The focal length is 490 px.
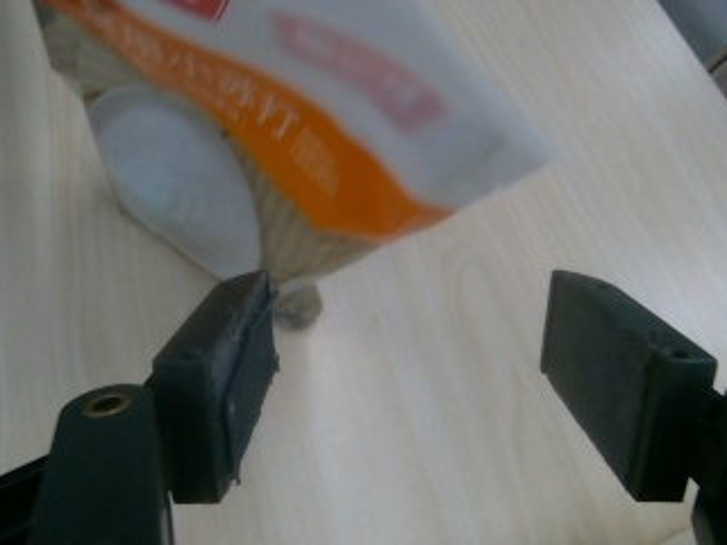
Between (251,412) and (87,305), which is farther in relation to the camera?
(87,305)

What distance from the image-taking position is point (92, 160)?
0.876 ft

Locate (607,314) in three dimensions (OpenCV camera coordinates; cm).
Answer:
(3.8, 0.7, 7.7)

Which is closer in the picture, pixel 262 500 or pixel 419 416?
pixel 262 500

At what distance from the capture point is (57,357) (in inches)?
8.74

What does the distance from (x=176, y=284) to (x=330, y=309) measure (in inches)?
3.16

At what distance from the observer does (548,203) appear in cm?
33.9

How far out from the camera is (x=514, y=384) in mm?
272

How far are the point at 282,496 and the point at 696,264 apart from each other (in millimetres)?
320

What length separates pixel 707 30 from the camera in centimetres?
148.7

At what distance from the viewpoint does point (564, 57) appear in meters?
0.41

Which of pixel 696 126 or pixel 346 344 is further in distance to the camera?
pixel 696 126

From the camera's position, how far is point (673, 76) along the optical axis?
44.7 cm

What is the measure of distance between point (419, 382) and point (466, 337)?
41mm

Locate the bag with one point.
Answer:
(316, 103)

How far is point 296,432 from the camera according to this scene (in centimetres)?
23.4

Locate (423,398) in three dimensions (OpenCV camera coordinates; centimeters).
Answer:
(3.1, 6.6, 25.6)

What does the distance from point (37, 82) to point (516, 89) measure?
0.32 m
